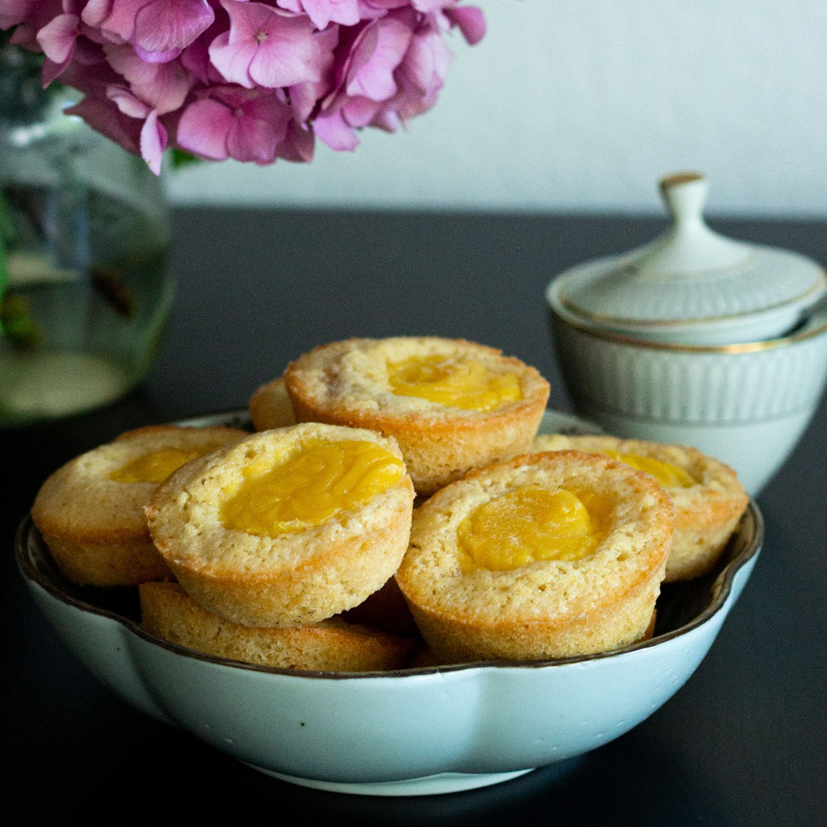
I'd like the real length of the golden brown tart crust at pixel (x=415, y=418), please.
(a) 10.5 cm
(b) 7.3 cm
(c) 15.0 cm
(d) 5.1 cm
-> (b) 7.3 cm
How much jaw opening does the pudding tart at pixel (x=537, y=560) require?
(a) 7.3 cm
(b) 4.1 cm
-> (a) 7.3 cm
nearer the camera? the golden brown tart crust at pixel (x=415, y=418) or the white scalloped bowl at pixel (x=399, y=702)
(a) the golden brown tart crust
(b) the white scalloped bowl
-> (b) the white scalloped bowl
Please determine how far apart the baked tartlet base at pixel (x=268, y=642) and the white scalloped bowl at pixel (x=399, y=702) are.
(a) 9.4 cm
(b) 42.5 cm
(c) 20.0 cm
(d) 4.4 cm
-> (d) 4.4 cm
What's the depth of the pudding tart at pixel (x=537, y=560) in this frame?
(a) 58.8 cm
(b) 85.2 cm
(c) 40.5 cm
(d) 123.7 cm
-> (c) 40.5 cm
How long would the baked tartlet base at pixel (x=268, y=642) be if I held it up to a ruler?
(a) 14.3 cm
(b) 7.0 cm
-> (b) 7.0 cm
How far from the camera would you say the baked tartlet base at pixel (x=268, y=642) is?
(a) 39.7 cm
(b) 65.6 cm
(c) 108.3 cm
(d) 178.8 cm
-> (a) 39.7 cm
